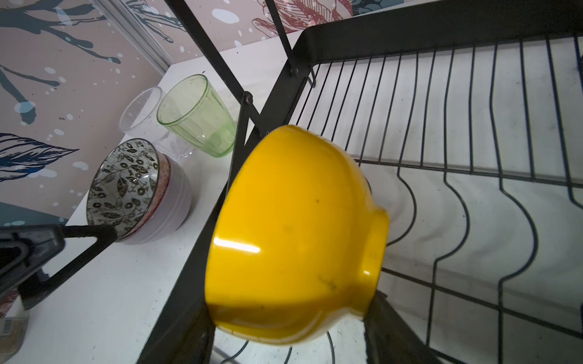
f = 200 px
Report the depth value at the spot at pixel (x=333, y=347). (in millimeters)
Roughly 165 mm
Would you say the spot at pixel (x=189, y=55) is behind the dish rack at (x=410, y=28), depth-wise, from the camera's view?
Yes
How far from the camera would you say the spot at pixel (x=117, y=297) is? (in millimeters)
Roughly 281 mm
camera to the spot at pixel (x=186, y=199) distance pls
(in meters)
Roughly 0.270 m
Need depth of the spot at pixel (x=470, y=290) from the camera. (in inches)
Roughly 5.8 in
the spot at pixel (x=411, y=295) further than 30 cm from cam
No
